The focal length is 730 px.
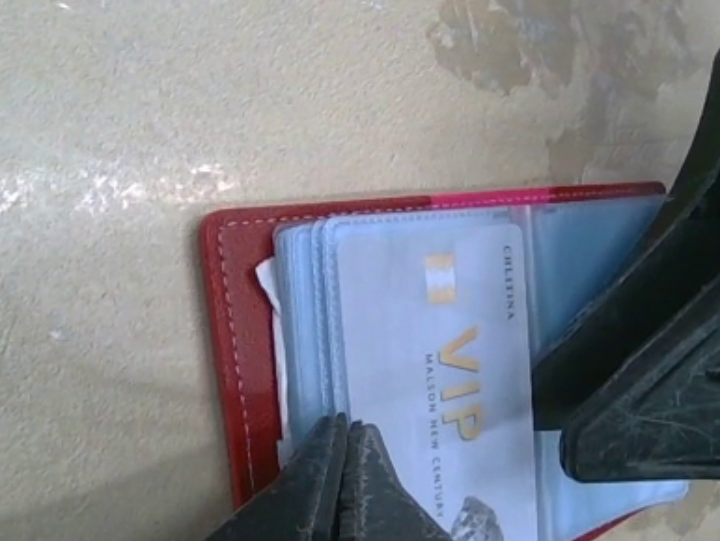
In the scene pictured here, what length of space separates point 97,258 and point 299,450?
0.050 meters

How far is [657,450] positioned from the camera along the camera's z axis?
149 mm

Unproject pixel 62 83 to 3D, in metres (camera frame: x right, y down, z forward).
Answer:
(-0.052, -0.033, 0.131)

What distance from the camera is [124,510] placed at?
5.24 inches

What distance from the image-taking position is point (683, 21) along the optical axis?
0.848 ft

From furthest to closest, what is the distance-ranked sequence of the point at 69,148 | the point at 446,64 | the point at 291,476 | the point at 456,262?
the point at 446,64, the point at 456,262, the point at 69,148, the point at 291,476

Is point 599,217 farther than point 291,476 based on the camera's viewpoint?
Yes

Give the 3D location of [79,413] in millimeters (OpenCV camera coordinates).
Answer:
(-50, 25, 129)

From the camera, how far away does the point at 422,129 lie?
0.181 meters

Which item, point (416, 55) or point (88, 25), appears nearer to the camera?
point (88, 25)

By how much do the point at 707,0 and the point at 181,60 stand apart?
214 millimetres

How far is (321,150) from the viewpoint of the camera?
0.163 meters

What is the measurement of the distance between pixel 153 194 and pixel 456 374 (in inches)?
3.01

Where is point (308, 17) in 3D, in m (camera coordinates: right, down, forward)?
(-0.011, -0.055, 0.162)

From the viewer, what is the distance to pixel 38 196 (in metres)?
0.127

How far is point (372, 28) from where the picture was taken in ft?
0.567

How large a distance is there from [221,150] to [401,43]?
57mm

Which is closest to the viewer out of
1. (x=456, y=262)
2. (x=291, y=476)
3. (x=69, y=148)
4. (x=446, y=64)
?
(x=291, y=476)

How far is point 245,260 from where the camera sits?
14.6cm

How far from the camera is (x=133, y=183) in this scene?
0.137 metres

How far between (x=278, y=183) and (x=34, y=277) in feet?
0.172

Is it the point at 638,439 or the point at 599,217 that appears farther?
the point at 599,217

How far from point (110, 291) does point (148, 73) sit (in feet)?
0.136
